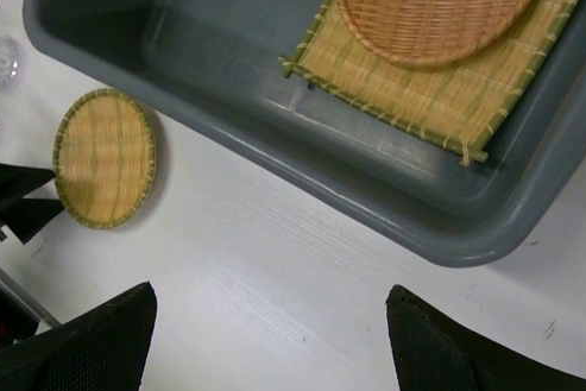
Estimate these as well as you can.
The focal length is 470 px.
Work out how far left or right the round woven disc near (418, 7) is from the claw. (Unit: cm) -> right: 11.9
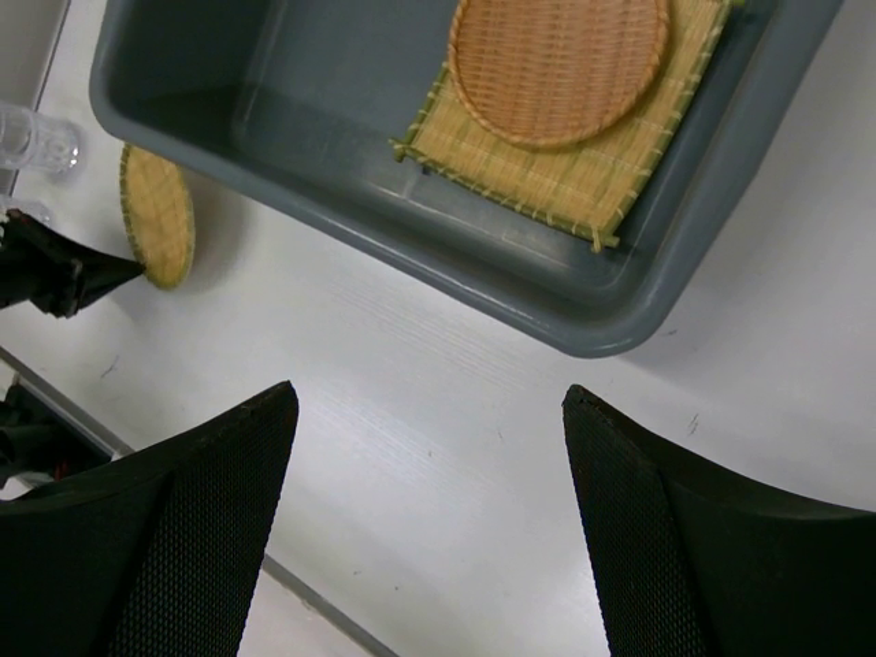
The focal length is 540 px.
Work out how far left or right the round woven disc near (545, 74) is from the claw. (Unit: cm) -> right: 8.2
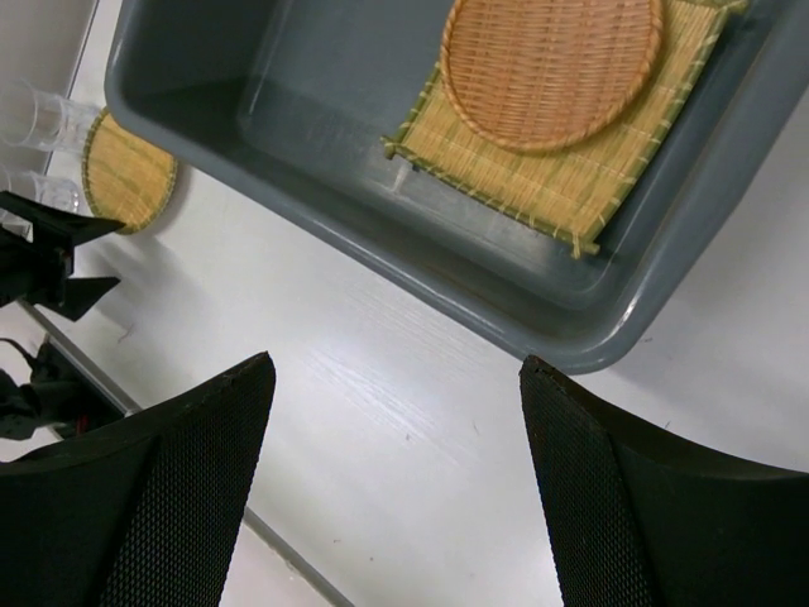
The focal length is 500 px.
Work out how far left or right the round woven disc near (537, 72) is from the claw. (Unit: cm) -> right: 10.5
